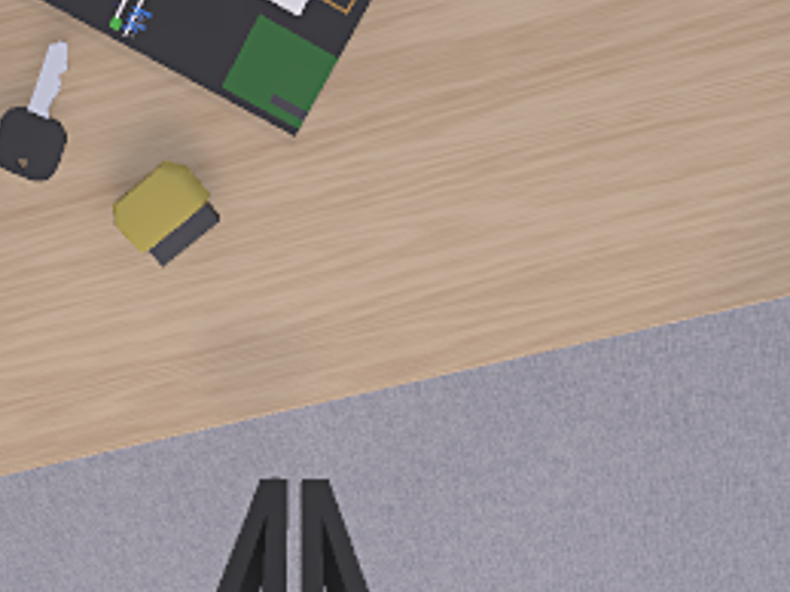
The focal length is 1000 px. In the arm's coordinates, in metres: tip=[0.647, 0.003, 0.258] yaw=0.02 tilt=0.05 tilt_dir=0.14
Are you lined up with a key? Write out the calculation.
Key: pixel (35, 126)
Where the gripper would land: (263, 91)
Error right in the image: about -0.079 m
Error up in the image: about -0.014 m
Image right, in the arm's axes = (cos(yaw), sin(yaw)) = (cos(0.02), sin(0.02)) = (1.000, 0.020)
Image up, in the arm's axes = (-sin(yaw), cos(yaw)) = (-0.020, 1.000)
Move = error right * image right + error up * image up = -0.079 * (1.000, 0.020) + (-0.014) * (-0.020, 1.000) = (-0.079, -0.016) m
New position = tip + move = (0.647, 0.003) + (-0.079, -0.016) = (0.568, -0.013) m
Length of the move = sqrt((-0.079)^2 + (-0.016)^2) = 0.081 m
Lined up (within 0.02 m)? 0.081 >= 0.02, so no
